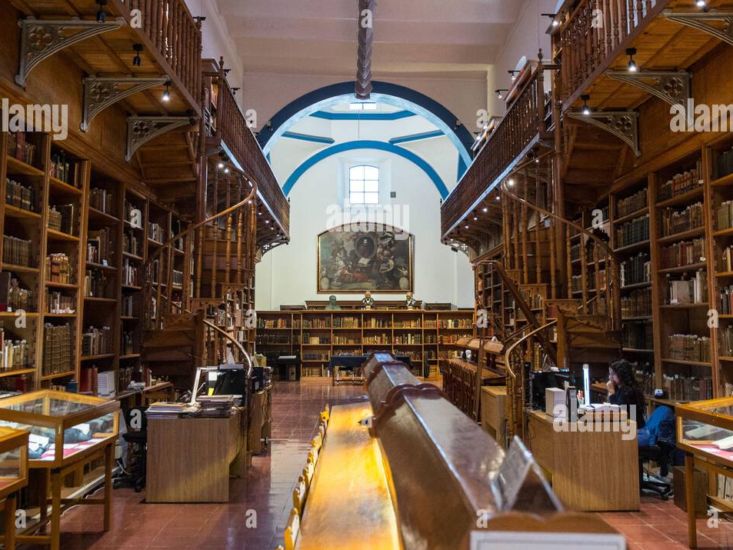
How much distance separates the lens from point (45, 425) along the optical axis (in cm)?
364

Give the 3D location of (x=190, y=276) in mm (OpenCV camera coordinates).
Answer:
(-1967, 15, 7554)

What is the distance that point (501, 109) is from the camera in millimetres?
14599

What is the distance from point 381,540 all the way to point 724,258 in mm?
4712

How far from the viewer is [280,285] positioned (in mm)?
21227

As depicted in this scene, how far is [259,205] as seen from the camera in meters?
12.9

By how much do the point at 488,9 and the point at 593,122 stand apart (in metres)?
7.45

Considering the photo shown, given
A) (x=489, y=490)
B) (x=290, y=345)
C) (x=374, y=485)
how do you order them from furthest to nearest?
(x=290, y=345) > (x=374, y=485) > (x=489, y=490)

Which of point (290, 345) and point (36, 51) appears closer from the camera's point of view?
point (36, 51)

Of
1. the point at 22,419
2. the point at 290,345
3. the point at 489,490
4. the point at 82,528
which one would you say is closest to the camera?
the point at 489,490

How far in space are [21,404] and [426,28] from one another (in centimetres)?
1239

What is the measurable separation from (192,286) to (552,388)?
597 cm

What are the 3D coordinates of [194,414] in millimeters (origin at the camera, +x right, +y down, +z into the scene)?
(-1302, 1050, 5141)

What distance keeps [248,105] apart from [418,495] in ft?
48.8

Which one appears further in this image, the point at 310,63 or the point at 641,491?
the point at 310,63

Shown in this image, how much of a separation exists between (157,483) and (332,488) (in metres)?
2.94

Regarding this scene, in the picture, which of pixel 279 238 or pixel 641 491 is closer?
pixel 641 491

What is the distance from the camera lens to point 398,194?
21.7 m

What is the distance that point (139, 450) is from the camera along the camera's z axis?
19.2 ft

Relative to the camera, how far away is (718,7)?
14.9ft

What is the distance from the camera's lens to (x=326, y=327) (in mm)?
18144

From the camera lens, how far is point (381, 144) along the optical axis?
71.1 feet

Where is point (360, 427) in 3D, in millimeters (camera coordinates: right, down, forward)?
(-36, 898, 4020)
